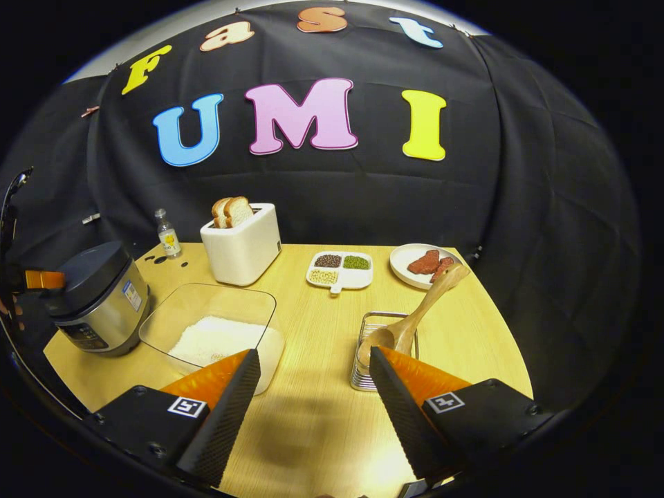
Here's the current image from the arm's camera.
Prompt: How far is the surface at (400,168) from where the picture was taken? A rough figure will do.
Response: Roughly 27 in.

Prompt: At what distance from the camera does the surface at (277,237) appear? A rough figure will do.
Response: Roughly 25 in.

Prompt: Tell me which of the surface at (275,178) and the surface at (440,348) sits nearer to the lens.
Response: The surface at (440,348).

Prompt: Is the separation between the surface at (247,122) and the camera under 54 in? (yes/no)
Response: Yes.

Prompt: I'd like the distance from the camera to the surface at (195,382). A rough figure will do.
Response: Roughly 3 in.

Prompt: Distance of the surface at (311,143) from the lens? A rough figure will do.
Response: Roughly 25 in.

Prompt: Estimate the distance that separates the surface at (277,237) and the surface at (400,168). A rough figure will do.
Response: Roughly 19 in.

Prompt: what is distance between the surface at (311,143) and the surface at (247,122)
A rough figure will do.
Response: Roughly 9 in.

